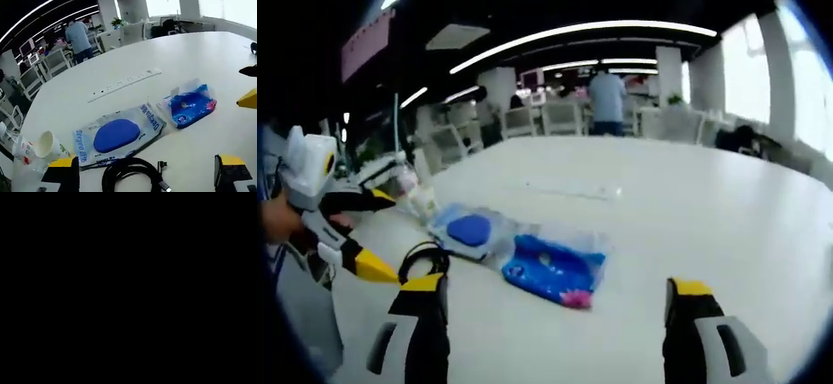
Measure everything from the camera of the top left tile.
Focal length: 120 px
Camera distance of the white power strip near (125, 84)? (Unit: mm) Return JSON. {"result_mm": 444}
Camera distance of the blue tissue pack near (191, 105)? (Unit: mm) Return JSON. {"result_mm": 269}
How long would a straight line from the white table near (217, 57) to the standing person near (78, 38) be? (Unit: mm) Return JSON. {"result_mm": 2342}
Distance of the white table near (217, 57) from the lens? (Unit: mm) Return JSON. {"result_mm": 473}
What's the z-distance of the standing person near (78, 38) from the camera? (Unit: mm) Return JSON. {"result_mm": 2056}
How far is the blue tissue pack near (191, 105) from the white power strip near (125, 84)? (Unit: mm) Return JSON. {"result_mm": 248}
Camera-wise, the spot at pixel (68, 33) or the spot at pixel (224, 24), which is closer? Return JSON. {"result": "spot at pixel (224, 24)"}
